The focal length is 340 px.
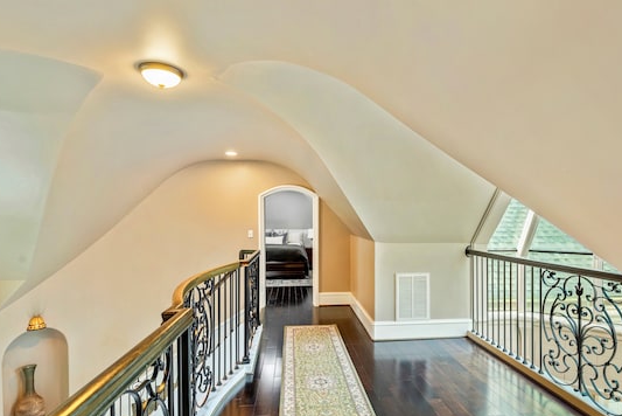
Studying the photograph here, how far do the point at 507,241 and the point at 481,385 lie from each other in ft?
7.38

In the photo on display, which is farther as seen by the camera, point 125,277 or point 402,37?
point 125,277

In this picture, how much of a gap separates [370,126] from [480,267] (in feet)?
7.84

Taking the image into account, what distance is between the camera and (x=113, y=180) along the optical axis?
406 cm

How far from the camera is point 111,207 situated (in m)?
4.61

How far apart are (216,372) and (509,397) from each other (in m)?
2.57

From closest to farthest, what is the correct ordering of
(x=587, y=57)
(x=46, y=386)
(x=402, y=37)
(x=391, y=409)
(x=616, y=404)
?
(x=587, y=57)
(x=402, y=37)
(x=391, y=409)
(x=616, y=404)
(x=46, y=386)

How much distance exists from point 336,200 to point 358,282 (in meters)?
1.50

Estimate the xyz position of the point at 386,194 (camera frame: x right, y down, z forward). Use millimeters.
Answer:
(775, -134, 3456)

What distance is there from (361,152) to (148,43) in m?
1.79

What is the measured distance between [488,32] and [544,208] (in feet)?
3.39

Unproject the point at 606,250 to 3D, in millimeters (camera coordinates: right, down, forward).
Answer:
(1358, 196, 1527)

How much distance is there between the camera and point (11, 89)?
2.41 metres

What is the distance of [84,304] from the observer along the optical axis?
5077 millimetres

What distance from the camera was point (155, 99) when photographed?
2893mm

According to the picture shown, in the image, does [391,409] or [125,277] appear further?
[125,277]

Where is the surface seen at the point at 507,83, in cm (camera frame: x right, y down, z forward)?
(69, -43, 120)

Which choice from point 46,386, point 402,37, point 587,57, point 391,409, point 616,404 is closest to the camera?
point 587,57

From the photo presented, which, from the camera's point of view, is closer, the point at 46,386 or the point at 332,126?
the point at 332,126

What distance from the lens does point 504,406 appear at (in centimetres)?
246

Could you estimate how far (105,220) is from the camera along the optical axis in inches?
188

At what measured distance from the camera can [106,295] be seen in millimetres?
5248

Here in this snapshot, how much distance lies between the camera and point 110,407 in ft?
3.00
